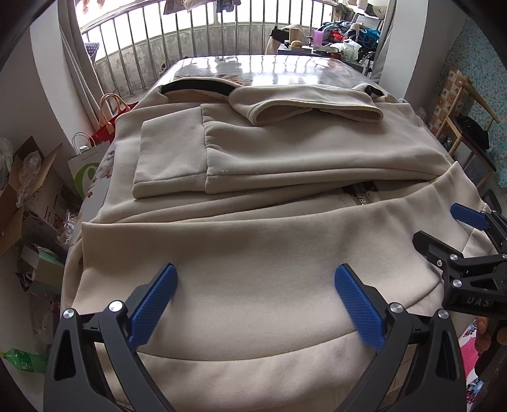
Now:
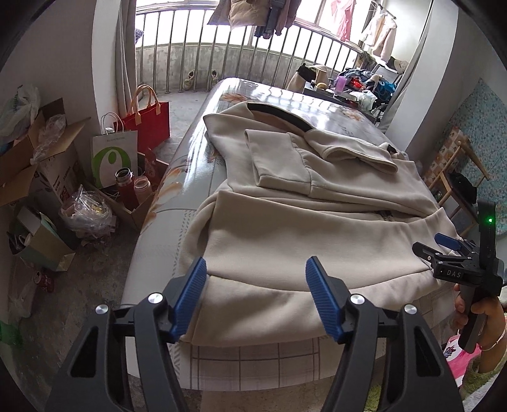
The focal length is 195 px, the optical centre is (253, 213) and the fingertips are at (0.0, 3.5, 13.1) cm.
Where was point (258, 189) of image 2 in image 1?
[131, 204]
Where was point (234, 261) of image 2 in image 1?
[97, 305]
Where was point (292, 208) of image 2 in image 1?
[159, 226]
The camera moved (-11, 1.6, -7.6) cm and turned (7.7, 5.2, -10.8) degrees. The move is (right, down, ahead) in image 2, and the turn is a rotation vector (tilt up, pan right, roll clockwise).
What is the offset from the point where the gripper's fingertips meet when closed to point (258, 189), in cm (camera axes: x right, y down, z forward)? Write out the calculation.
Match in image 1: (131, 204)
Lens distortion: too large to triangulate
Estimated depth ≈ 19.7 cm
Right of the camera = (x - centre x) * depth / focal length = (258 - 253) * 19.7 / 195 = 0.5 cm
Down from the camera = (y - centre y) * depth / focal length = (189 - 213) * 19.7 / 195 = -2.4 cm
Offset = (right, down, depth) - fingertips = (0.5, -2.4, 19.7) - (0.0, 3.5, 13.1) = (0.5, -5.9, 6.6) cm
Between the fingers? no
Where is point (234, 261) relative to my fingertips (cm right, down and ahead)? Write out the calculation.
Match in image 1: (97, 305)
Lens distortion: too large to triangulate
Estimated depth ≈ 14.3 cm
Right of the camera = (x - centre x) * depth / focal length = (234 - 253) * 14.3 / 195 = -1.4 cm
Down from the camera = (y - centre y) * depth / focal length = (261 - 213) * 14.3 / 195 = 3.5 cm
Offset = (right, down, depth) - fingertips = (-1.4, 3.5, 14.3) - (0.0, 3.5, 13.1) = (-1.4, 0.0, 1.2) cm
Between the fingers? maybe
